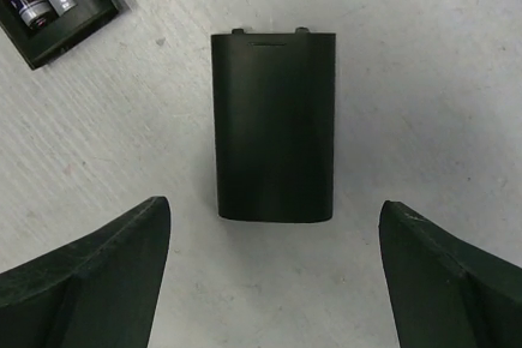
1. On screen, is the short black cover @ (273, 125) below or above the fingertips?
above
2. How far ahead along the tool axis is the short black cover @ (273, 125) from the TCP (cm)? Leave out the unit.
2.1
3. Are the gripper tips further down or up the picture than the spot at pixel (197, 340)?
up
